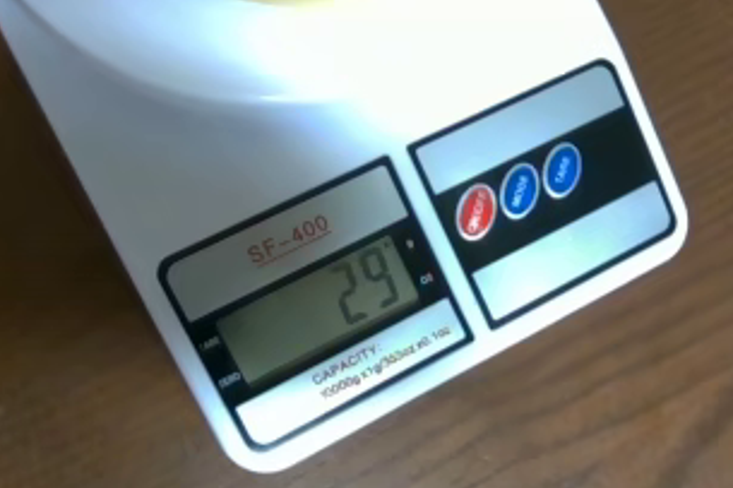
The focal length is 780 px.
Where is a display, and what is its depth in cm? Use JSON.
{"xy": [279, 330], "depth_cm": 20.3}
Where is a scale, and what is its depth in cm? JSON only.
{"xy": [371, 162], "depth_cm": 20.8}
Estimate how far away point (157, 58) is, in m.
0.183
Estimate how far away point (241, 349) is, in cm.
20.1
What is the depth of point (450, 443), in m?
0.230
